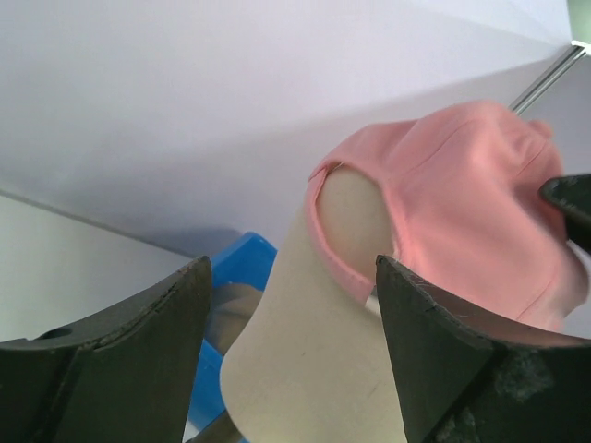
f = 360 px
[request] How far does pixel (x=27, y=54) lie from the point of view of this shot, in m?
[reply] Maybe 0.467 m.
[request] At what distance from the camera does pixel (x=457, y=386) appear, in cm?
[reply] Close to 7.6 cm.
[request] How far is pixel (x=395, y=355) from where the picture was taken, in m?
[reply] About 0.125 m from the camera.
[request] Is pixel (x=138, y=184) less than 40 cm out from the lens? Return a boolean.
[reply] false
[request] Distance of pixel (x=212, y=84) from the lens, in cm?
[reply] Its depth is about 58.8 cm.
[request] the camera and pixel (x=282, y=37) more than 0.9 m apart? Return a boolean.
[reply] false
